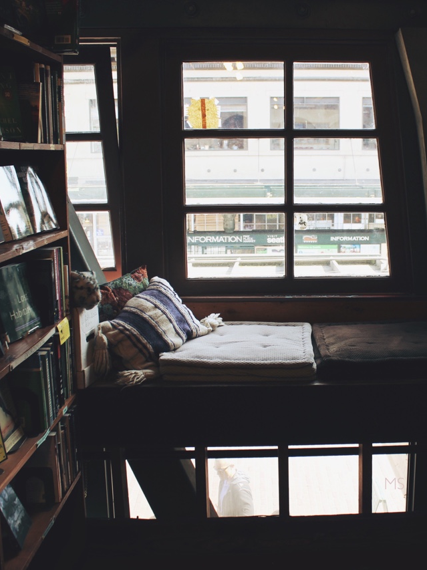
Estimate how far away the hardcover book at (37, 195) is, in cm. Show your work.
Edge pixels: (27, 166), (47, 231)
True size ≈ 25.5 cm
Size in pixels = √((47 - 27)² + (231 - 166)²) = 68 px
Focal length ≈ 630 px
Depth = focal length · true size / size in pixels = 630 · 25.5 / 68 = 236.2 cm
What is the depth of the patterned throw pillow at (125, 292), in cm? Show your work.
Edge pixels: (145, 266), (100, 321)
True size ≈ 36.0 cm
Size in pixels = √((145 - 100)² + (321 - 266)²) = 71 px
Depth = focal length · true size / size in pixels = 630 · 36.0 / 71 = 319.4 cm
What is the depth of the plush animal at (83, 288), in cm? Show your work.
Edge pixels: (86, 271), (86, 309)
True size ≈ 15.6 cm
Size in pixels = 309 - 271 = 38 px
Depth = focal length · true size / size in pixels = 630 · 15.6 / 38 = 258.6 cm
